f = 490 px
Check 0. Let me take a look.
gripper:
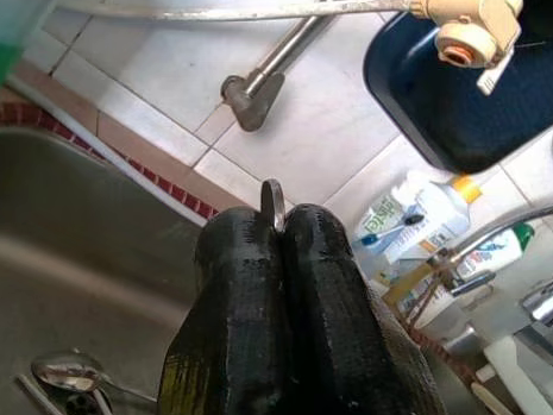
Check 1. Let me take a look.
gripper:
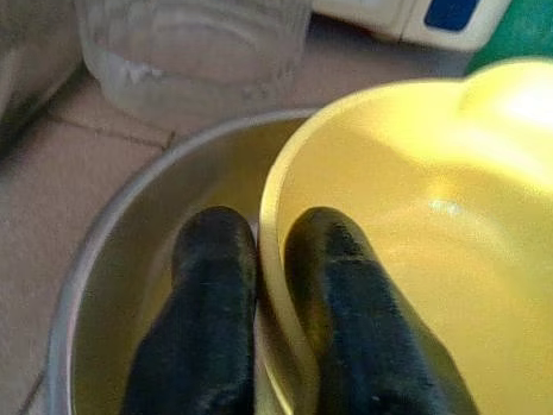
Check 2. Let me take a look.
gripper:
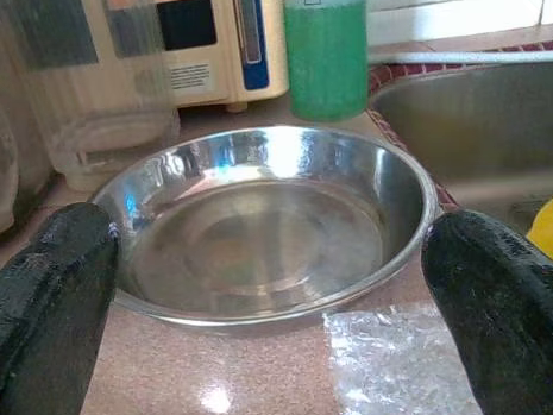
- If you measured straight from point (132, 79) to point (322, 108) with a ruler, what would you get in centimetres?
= 14
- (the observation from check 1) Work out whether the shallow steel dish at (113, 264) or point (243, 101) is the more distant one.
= point (243, 101)
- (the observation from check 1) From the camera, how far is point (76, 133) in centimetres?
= 19
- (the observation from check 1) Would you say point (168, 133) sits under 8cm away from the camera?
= Nope.
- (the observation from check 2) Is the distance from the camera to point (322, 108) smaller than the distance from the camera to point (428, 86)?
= Yep.
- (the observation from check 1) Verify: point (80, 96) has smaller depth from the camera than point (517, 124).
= Nope.
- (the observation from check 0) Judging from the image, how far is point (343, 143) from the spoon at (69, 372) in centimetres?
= 40
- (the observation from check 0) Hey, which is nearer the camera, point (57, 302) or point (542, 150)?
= point (57, 302)
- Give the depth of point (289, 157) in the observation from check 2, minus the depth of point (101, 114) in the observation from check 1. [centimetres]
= 9
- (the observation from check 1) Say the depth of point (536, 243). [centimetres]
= 15
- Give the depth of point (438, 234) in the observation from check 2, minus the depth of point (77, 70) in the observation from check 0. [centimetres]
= -36
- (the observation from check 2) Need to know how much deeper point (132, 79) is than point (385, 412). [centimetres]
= 14
